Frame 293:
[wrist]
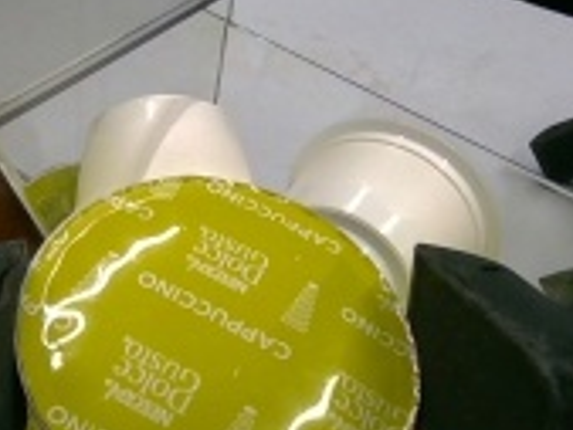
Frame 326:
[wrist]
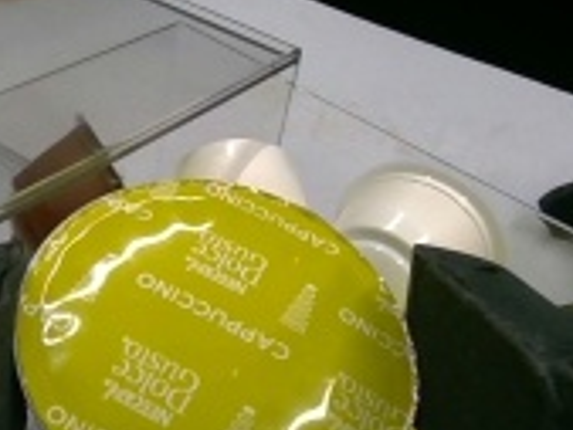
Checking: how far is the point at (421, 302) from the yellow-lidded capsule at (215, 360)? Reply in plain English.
Close to 2.9 cm.
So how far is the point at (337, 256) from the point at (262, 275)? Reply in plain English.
Roughly 1.4 cm in a straight line.
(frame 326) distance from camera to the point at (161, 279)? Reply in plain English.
Close to 9.9 cm.
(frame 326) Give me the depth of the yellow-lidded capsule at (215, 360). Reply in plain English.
It's about 9.4 cm away.
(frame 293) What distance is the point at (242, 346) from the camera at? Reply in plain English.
Maybe 9.1 cm.
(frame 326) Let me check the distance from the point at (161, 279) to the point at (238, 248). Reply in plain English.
About 1.4 cm.
